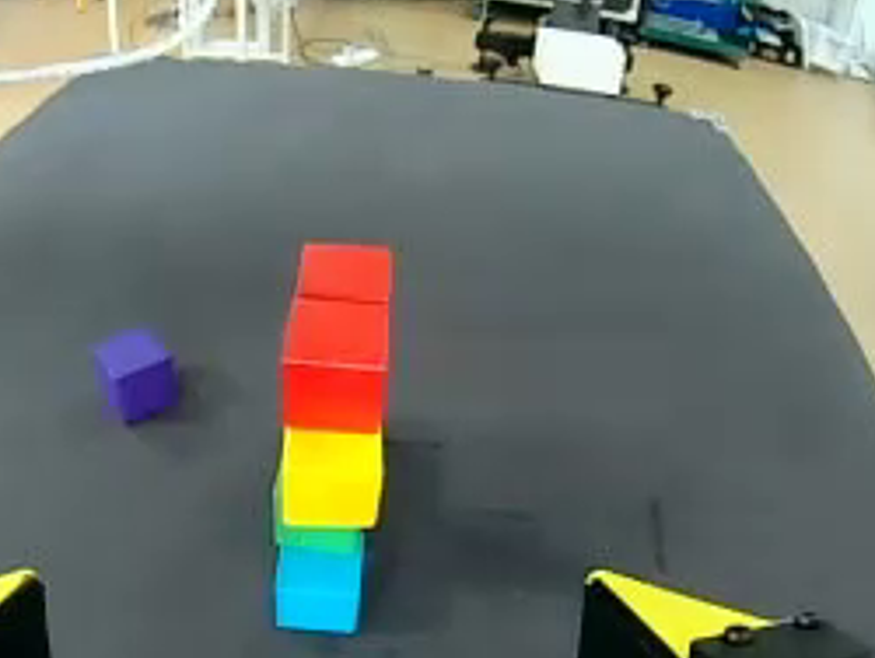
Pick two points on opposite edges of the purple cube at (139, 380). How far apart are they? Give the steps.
True size ≈ 4.2 cm
Edge pixels: (124, 335), (152, 418)
Size in pixels = sqrt((152 - 124)^2 + (418 - 335)^2) = 88 px
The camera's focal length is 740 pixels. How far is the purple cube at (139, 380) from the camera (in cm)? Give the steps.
Distance = focal length * true size / size in pixels = 740 * 4.2 / 88 = 35.3 cm
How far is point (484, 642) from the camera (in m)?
0.263
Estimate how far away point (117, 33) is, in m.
2.511
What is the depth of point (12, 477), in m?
0.314
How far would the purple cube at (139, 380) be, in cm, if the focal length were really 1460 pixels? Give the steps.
Distance = focal length * true size / size in pixels = 1460 * 4.2 / 88 = 69.7 cm
